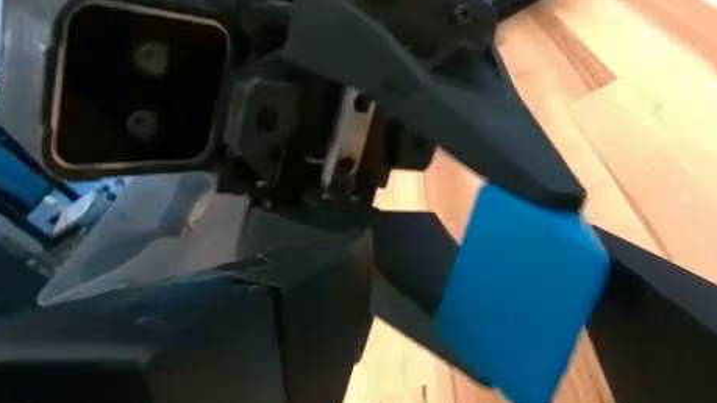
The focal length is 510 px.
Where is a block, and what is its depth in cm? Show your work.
Pixel: (519, 283)
Edge pixels: (484, 381), (552, 211)
Apparent size = sqrt((552 - 484)^2 + (381 - 211)^2) = 183 px
Physical size: about 3.7 cm
Distance = focal length * physical size / apparent size = 510 * 3.7 / 183 = 10.3 cm
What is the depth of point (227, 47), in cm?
14.7
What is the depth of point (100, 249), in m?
0.503
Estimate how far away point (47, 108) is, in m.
0.120
